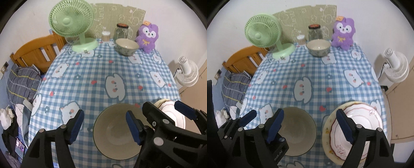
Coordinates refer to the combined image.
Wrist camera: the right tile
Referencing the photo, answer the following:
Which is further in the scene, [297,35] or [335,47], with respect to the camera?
[297,35]

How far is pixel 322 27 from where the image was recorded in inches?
15.99

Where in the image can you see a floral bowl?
[318,48]

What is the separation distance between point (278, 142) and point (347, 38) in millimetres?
515

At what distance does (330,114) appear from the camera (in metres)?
0.255

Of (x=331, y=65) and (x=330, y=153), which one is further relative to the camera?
(x=331, y=65)

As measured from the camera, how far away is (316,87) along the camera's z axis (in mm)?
314

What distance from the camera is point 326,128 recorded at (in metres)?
0.198

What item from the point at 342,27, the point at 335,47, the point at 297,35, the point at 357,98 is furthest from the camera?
the point at 297,35

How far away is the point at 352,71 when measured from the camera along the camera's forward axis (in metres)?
0.331

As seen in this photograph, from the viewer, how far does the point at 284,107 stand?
11.43 inches

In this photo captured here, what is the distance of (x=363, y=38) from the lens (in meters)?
0.406

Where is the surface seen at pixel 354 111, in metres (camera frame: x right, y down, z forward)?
(0.131, 0.068, 0.204)

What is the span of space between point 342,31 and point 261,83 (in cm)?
53.1

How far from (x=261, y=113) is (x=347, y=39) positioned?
0.582 metres

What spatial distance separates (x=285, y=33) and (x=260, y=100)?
0.480 m

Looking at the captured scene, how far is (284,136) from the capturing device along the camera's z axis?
0.189 meters

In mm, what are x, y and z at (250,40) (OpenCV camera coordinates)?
(-318, -260, 277)
